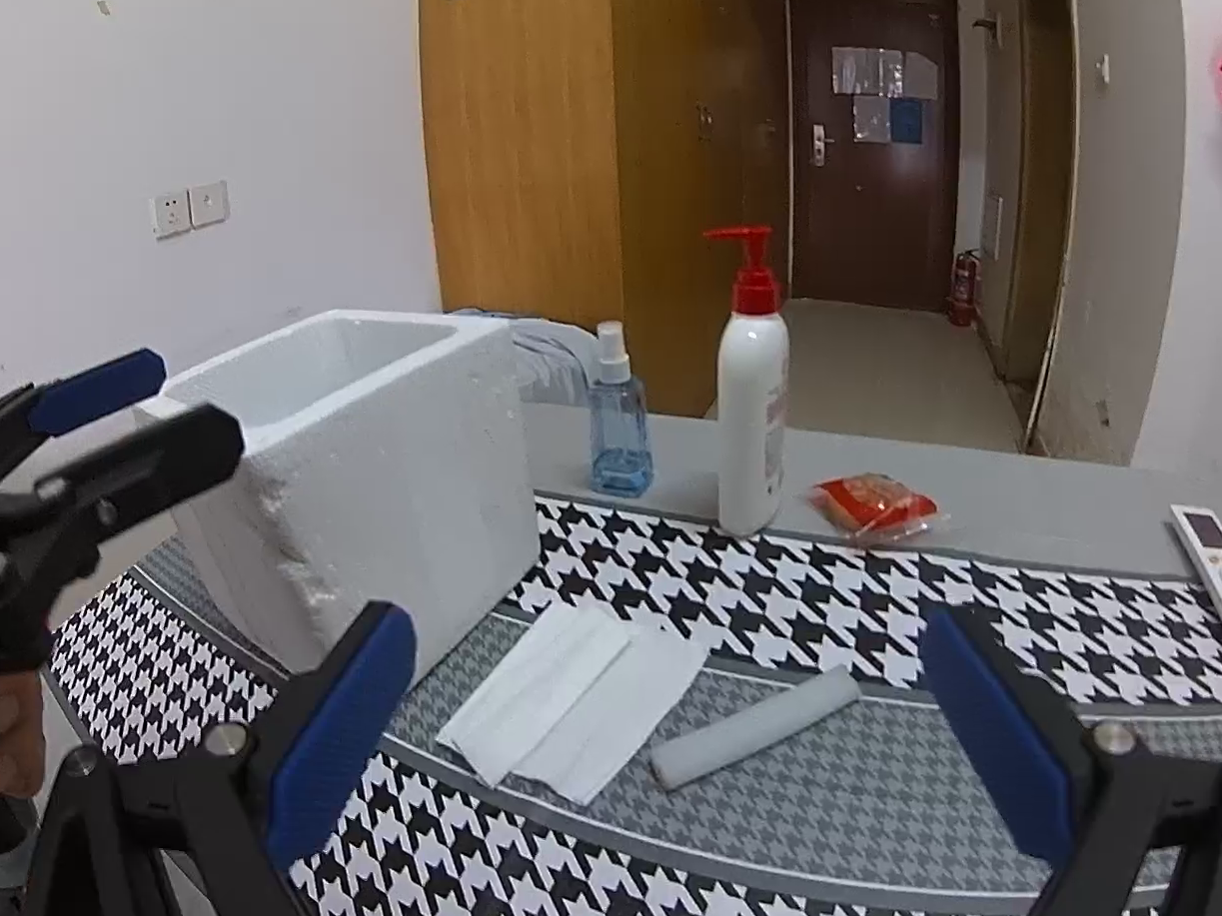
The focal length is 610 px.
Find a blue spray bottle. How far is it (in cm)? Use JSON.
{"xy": [618, 434], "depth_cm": 44.4}
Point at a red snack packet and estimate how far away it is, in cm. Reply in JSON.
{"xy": [874, 506], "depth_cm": 39.0}
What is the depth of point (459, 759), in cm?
24.9
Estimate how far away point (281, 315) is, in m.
1.151
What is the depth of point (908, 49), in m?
2.904
